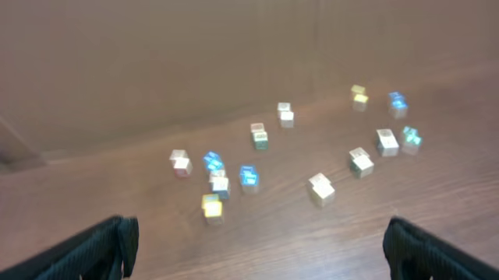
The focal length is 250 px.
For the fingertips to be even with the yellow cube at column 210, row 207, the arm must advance 29.4 centimetres.
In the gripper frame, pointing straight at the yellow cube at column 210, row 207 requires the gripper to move down.
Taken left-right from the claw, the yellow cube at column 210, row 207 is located 7.3 centimetres to the left.
